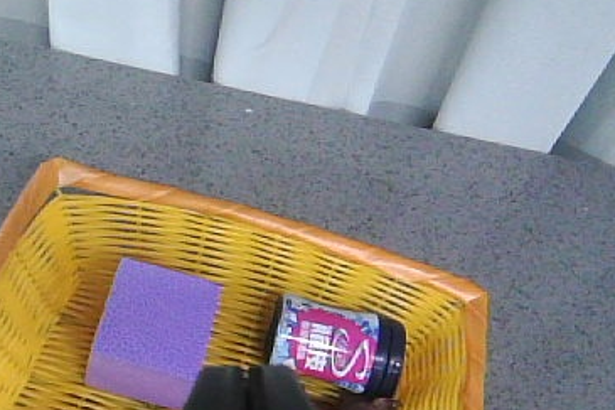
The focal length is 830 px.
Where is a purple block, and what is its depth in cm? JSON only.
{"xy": [155, 328], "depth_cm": 45.2}
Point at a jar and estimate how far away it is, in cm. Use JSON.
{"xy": [346, 346], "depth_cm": 48.6}
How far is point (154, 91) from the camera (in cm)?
63.5
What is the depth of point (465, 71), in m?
0.619
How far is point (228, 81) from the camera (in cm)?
65.4
